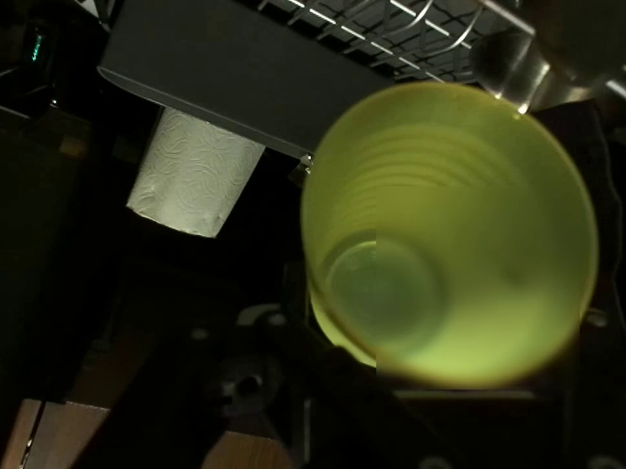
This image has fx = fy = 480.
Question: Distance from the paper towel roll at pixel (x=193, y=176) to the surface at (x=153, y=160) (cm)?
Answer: Roughly 5.7 cm in a straight line.

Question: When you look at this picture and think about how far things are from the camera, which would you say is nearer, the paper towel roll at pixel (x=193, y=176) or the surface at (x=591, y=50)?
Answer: The surface at (x=591, y=50) is nearer.

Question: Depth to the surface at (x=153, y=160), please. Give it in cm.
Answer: Its depth is about 60.6 cm.

